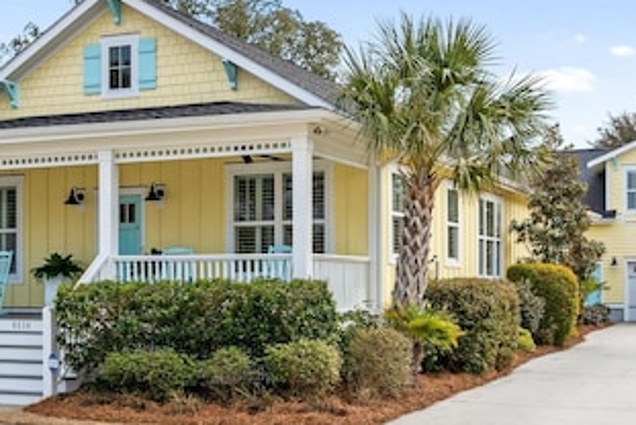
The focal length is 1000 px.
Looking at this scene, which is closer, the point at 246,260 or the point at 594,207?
the point at 246,260

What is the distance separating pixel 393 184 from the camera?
17.2m

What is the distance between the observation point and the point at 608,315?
103 ft

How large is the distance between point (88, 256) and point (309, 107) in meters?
5.77

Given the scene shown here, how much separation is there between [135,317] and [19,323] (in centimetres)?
281

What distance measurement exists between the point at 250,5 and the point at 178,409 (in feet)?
91.6

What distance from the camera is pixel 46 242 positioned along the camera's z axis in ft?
59.5

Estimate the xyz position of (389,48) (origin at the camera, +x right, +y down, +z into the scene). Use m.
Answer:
(0.99, -2.27, 13.97)

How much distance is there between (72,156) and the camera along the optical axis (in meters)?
15.0

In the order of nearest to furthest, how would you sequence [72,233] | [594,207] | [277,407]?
[277,407]
[72,233]
[594,207]

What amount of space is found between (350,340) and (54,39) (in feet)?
28.1

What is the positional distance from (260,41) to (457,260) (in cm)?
1935

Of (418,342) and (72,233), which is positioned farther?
(72,233)

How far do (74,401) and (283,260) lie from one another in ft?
11.0

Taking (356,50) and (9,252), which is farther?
(9,252)

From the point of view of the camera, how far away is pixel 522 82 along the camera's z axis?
46.6 feet

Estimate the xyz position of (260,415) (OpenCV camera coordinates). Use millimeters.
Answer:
(-666, 2368, 11575)

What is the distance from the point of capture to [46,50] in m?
18.2

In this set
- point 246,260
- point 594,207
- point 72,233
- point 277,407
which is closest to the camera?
point 277,407

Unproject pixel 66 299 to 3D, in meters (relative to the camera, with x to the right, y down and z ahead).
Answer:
(-3.35, 1.16, 13.33)

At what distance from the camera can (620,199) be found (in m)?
32.1

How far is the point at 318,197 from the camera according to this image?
16443mm

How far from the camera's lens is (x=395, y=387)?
13.0 m
